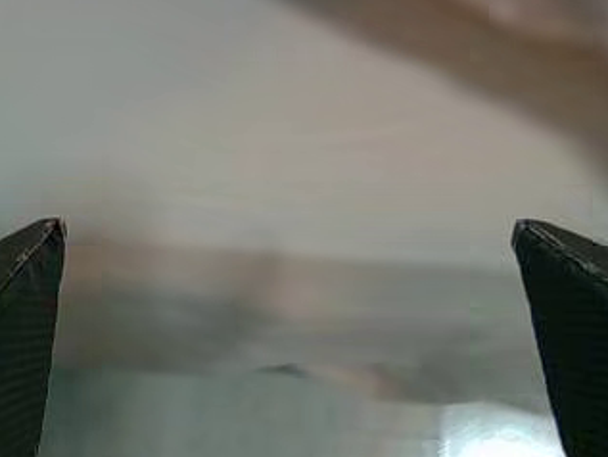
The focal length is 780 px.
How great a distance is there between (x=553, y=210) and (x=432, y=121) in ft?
0.172

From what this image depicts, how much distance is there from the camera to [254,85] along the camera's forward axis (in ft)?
1.014

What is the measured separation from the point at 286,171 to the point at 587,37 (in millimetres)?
123

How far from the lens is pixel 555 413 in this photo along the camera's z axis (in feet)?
0.353

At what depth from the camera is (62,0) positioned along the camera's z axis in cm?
33.4

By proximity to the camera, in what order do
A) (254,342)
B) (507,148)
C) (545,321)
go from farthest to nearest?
(254,342), (507,148), (545,321)

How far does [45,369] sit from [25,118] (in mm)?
251

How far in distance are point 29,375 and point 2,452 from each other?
0.013 m

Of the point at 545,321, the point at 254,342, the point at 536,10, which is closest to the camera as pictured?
the point at 545,321

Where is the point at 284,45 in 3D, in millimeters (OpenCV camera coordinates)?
(-8, -74, 309)

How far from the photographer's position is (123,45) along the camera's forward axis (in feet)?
1.062

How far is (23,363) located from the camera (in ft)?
0.297

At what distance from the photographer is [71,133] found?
1.055ft

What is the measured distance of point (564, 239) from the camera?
0.110m

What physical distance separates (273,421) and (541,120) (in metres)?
0.494

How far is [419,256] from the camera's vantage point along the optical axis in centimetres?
28.9

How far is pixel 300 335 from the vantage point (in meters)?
0.337

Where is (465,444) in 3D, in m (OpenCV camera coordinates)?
(0.134, 0.182, 0.702)

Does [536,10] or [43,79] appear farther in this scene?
[43,79]

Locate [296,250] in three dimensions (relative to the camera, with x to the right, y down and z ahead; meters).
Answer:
(-0.004, 0.008, 0.299)

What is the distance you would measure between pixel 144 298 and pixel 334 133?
0.112 meters

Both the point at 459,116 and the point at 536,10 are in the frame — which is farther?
the point at 459,116

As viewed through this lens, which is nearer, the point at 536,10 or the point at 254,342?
the point at 536,10
